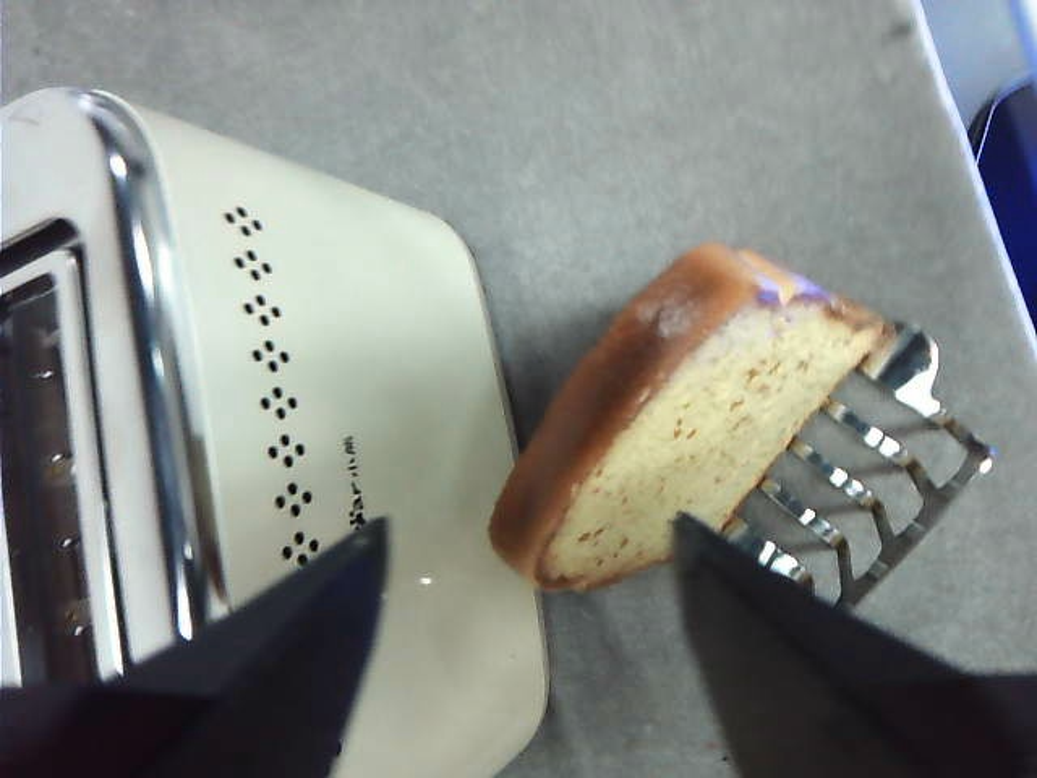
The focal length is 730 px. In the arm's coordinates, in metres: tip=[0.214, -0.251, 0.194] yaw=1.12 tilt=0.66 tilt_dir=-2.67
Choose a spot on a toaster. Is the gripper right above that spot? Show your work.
Toaster: at (250, 360)
Going straight down, the gripper lands at: (789, 476)
Offset right in the picture ≈ -0.103 m
Offset up in the picture ≈ 0.040 m
Picture right, in the arm's axes = (cos(yaw), sin(yaw)) = (cos(1.12), sin(1.12)) = (0.436, 0.900)
Picture up, in the arm's axes = (-sin(yaw), cos(yaw)) = (-0.900, 0.436)
Move = offset right × picture right + offset up × picture up = -0.103 × (0.436, 0.900) + 0.040 × (-0.900, 0.436) = (-0.081, -0.075) m
Goal = tip + move = (0.214, -0.251) + (-0.081, -0.075) = (0.133, -0.326) m
Distance to move = √((-0.081)² + (-0.075)²) = 0.110 m
Lined up (within 0.02 m)? 0.110 ≥ 0.02, so no
